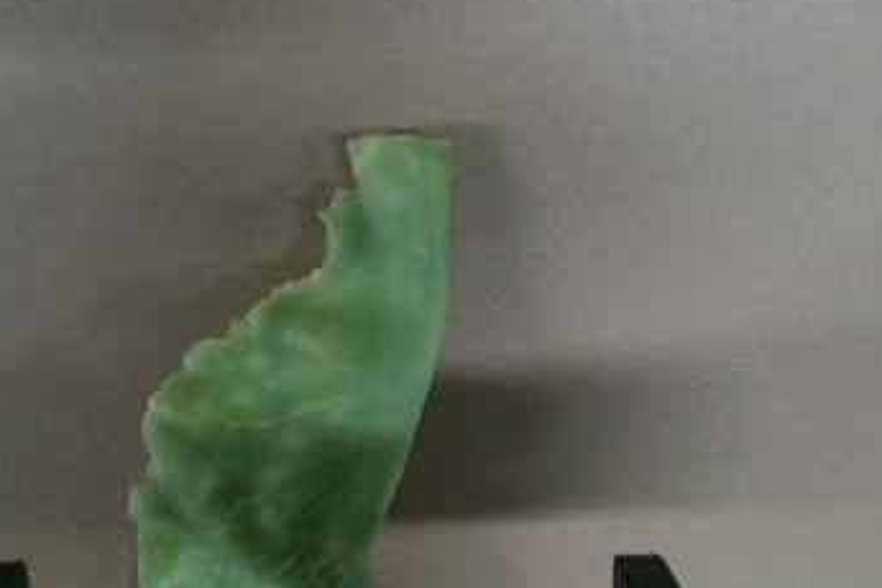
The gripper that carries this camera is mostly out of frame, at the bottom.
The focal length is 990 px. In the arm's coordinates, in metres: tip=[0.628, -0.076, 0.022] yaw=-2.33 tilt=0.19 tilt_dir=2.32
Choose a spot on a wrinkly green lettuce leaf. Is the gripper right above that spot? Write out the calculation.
Wrinkly green lettuce leaf: at (277, 438)
Going straight down, the gripper lands at: (324, 571)
Gap right in the image ≈ -0.007 m
Gap up in the image ≈ 0.026 m
Image right, in the arm's axes = (cos(yaw), sin(yaw)) = (cos(-2.33), sin(-2.33)) = (-0.688, -0.725)
Image up, in the arm's axes = (-sin(yaw), cos(yaw)) = (0.725, -0.688)
Move = gap right × image right + gap up × image up = -0.007 × (-0.688, -0.725) + 0.026 × (0.725, -0.688) = (0.024, -0.013) m
Goal = tip + move = (0.628, -0.076) + (0.024, -0.013) = (0.652, -0.089) m
Length of the move = √(0.024² + (-0.013)²) = 0.027 m
Lined up (within 0.02 m)? 0.027 ≥ 0.02, so no
